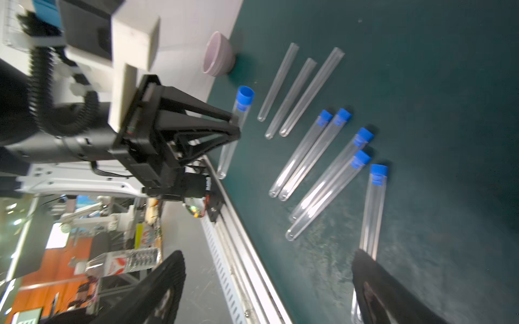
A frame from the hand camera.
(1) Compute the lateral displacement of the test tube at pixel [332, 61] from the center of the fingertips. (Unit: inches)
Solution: 4.0 in to the right, more or less.
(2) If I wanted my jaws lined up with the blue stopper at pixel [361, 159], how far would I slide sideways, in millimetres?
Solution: From here, 112 mm to the right.
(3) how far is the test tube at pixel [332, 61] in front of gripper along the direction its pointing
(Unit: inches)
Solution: About 9.9 in along the axis.
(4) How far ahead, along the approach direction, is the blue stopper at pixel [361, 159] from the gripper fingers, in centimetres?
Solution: 13.1 cm.
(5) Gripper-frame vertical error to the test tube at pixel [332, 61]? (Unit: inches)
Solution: Shift 3.4 in up.
